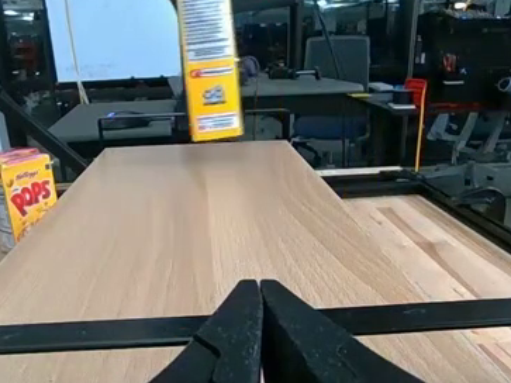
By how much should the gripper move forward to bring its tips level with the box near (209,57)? Approximately 29.6 centimeters.
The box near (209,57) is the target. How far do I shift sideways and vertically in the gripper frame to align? Left 1.6 centimeters and up 5.1 centimeters.
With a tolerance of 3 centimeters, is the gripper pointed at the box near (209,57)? Nope.
